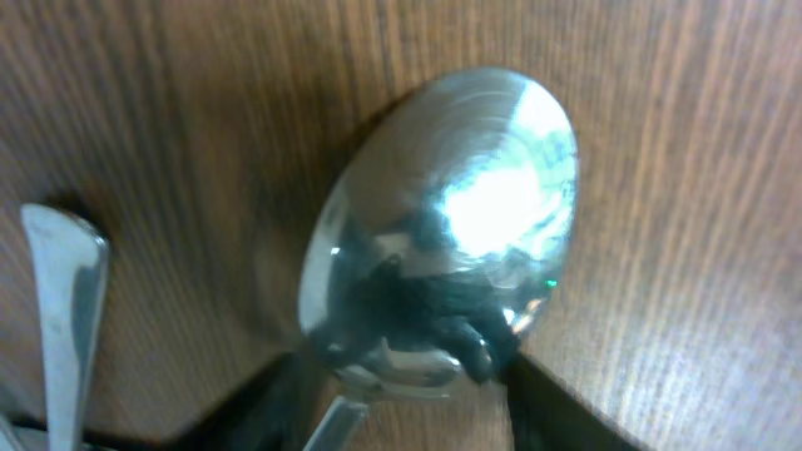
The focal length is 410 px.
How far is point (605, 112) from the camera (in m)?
0.07
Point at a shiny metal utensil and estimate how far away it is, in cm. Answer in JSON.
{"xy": [439, 246], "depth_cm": 7.1}
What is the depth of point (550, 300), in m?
0.09
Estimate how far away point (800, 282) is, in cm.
7.6
